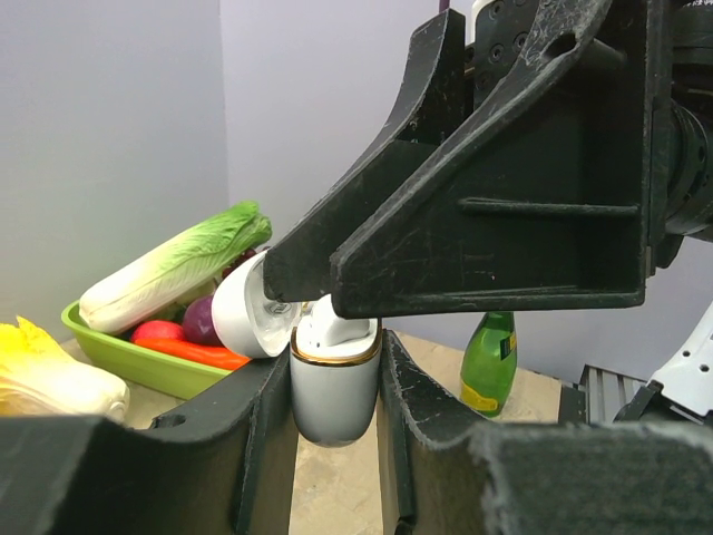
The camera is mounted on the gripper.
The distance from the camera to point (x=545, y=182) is 11 cm.
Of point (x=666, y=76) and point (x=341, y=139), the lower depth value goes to point (x=666, y=76).
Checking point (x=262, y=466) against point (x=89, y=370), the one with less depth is point (x=262, y=466).
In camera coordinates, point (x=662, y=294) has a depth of 62 cm.
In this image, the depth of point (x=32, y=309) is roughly 60 cm.
